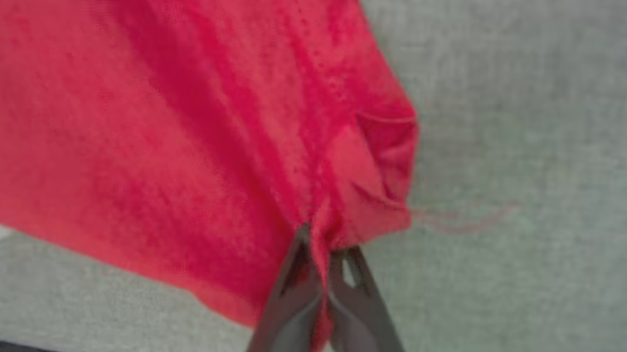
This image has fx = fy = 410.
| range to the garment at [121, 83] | 11.4 cm |
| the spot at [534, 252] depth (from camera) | 10.9 cm |
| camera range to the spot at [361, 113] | 10.1 cm |
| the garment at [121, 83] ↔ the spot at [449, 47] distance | 8.7 cm |
